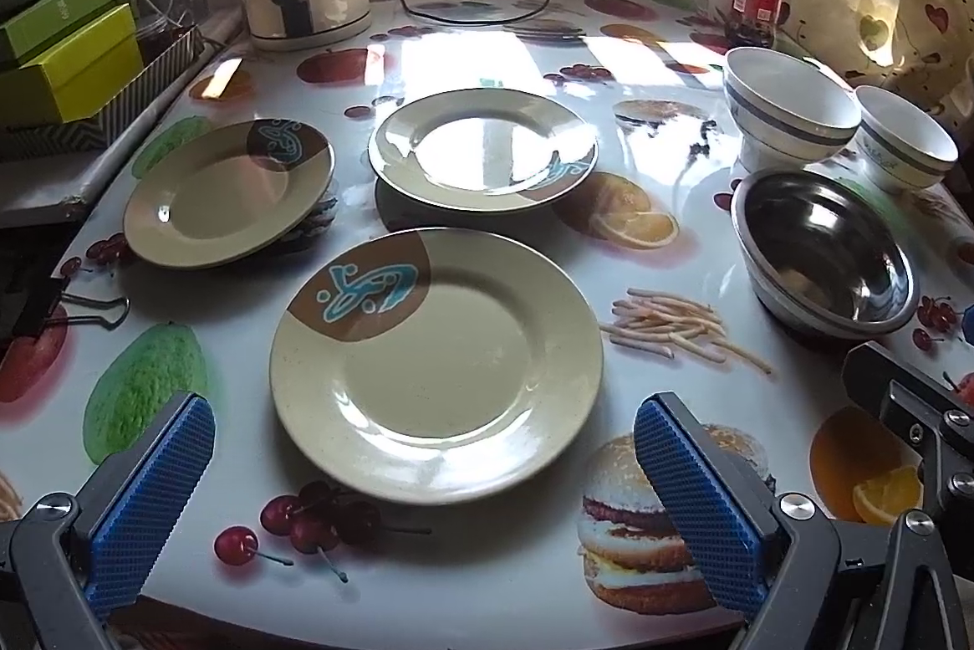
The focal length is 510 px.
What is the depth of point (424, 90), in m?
0.423
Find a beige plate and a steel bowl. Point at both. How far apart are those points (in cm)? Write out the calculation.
Beige plate: at (439, 363), depth ≈ 23.0 cm
Steel bowl: at (829, 268), depth ≈ 24.2 cm
Difference across the image ≈ 24.7 cm
Depth difference = 24.2 − 23.0 = 1.2 cm
Distance = √(difference across the image² + depth difference²) = √(24.7² + 1.2²) = 24.7 cm
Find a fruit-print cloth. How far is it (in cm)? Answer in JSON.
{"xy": [495, 582], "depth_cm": 16.0}
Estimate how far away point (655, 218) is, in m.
0.291
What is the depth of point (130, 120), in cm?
44.6
